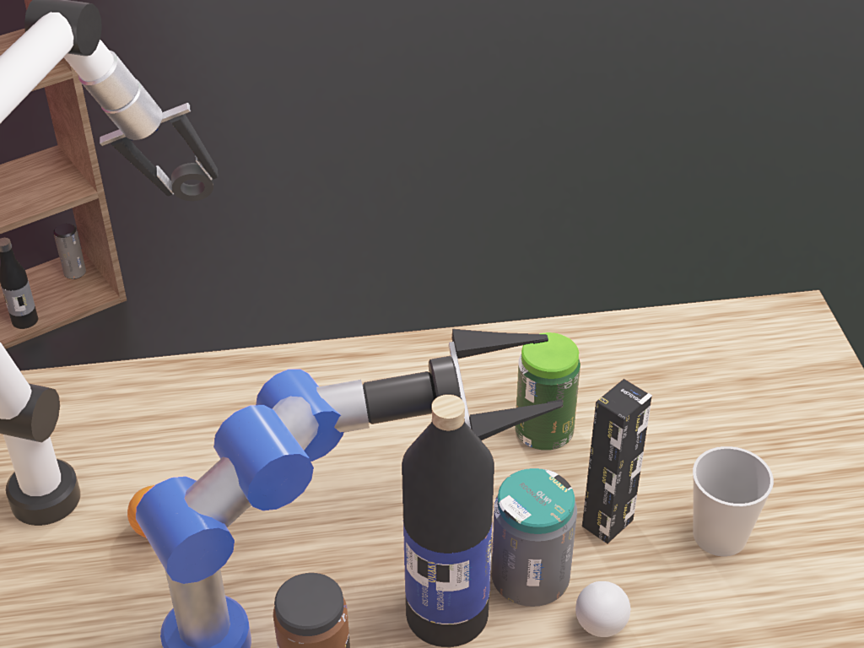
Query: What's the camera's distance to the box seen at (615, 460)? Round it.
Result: 1.4 m
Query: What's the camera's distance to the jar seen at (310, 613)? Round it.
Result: 1.2 m
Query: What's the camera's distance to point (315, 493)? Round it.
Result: 1.5 m
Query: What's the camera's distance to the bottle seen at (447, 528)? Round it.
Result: 1.2 m
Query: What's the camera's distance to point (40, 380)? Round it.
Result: 1.7 m
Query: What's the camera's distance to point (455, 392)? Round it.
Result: 1.4 m
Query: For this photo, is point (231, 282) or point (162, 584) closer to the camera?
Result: point (162, 584)
